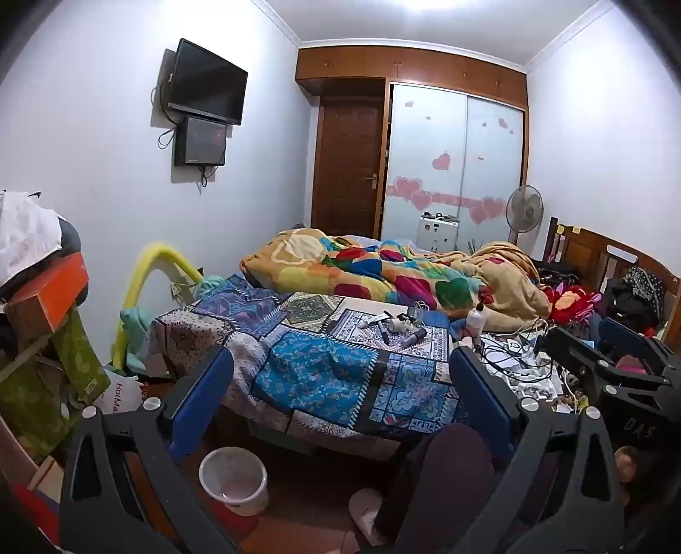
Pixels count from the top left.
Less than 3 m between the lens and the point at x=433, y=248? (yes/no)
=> Yes.
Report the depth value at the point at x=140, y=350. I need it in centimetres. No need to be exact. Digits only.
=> 60
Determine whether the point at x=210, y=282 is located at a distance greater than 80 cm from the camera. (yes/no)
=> Yes.
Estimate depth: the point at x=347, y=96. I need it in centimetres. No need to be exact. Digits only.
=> 277
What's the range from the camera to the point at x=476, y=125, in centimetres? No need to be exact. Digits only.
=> 208
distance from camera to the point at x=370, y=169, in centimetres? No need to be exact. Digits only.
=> 303
